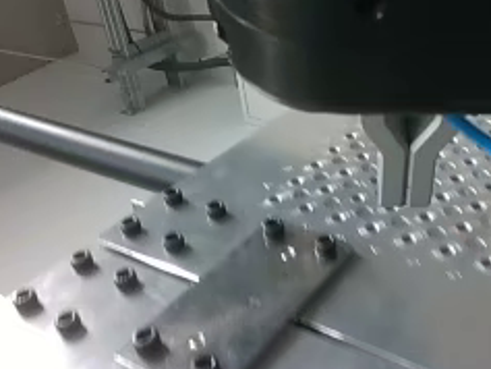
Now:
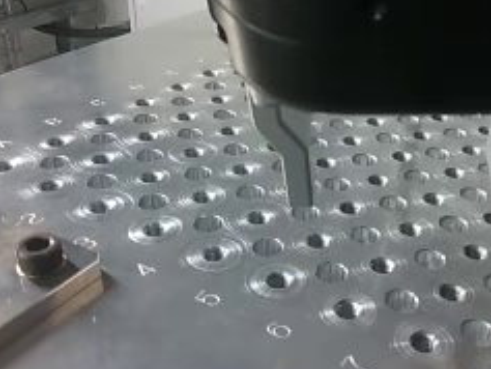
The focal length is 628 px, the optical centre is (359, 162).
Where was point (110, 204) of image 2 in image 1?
[341, 215]
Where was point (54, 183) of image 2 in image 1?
[306, 206]
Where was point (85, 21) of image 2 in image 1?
[190, 55]
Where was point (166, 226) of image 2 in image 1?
[377, 225]
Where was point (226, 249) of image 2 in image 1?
[413, 235]
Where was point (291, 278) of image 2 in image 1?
[453, 248]
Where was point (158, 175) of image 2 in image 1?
[361, 196]
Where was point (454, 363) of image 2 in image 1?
out of view
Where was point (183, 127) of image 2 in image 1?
[364, 164]
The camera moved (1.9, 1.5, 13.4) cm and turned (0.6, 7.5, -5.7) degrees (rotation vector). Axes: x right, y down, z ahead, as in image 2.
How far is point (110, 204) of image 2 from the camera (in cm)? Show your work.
Match in image 1: (341, 215)
Lens distortion: small
With the camera's turn undone = (341, 215) rotated by (-0.6, -7.5, 5.7) degrees = (252, 216)
Disparity in x = 252 − 110 = 142 px
Pixels from centre = 252 − 359 = -107 px
Depth = (focal length × move right − pixels from centre × move ahead) / disparity = (628 × 1.9 − (-107) × 13.4) / 142 = (1193.2 − (-1433.8)) / 142 = 2627 / 142 = 18.5 cm
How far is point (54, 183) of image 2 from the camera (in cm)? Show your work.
Match in image 1: (306, 206)
Lens distortion: small
With the camera's turn undone = (306, 206) rotated by (-0.6, -7.5, 5.7) degrees = (217, 204)
Disparity in x = 217 − 54 = 163 px
Pixels from centre = 217 − 359 = -142 px
Depth = (focal length × move right − pixels from centre × move ahead) / disparity = (628 × 1.9 − (-142) × 13.4) / 163 = (1193.2 − (-1902.8)) / 163 = 3096 / 163 = 19.0 cm
